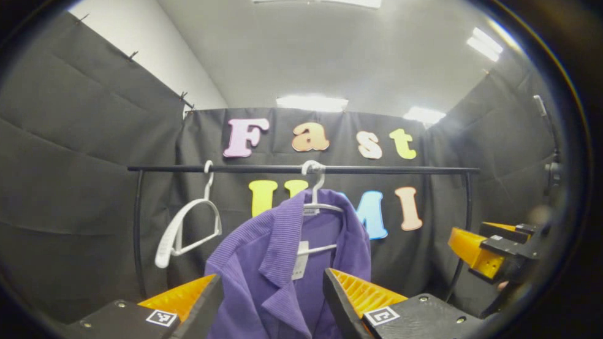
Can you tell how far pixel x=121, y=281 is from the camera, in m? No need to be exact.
0.46 metres.
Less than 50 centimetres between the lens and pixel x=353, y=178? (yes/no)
no
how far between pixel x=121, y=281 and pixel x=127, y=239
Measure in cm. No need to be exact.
~26 centimetres
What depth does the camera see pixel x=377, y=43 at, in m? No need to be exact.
It's about 1.61 metres away.
